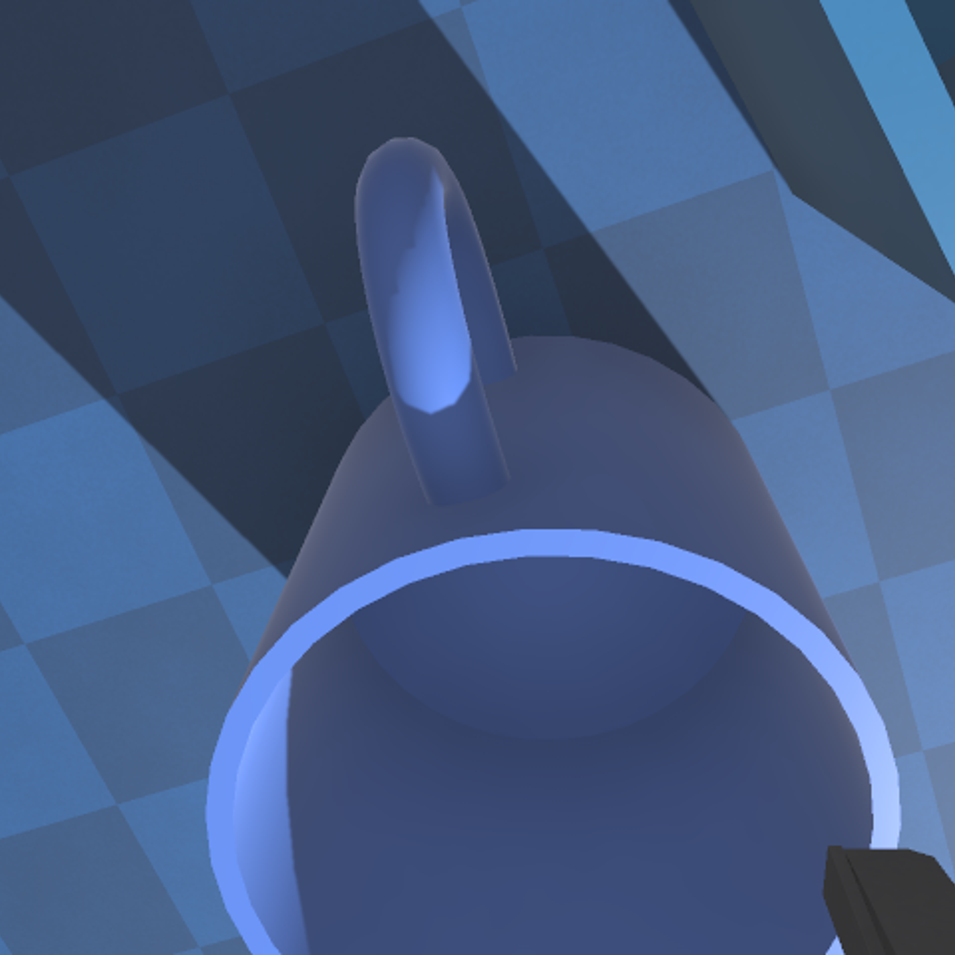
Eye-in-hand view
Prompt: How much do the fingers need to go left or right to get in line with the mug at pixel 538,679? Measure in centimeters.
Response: 1.2cm to the right.

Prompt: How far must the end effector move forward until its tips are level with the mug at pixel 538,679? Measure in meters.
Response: 0.112m.

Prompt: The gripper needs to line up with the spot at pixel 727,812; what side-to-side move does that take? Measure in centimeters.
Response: 4.0cm to the right.

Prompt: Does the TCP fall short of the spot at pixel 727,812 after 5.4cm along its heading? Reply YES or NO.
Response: YES.

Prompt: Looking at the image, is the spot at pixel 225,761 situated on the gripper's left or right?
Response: Left.

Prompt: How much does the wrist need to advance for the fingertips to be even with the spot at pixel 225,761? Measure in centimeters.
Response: 3.9cm.

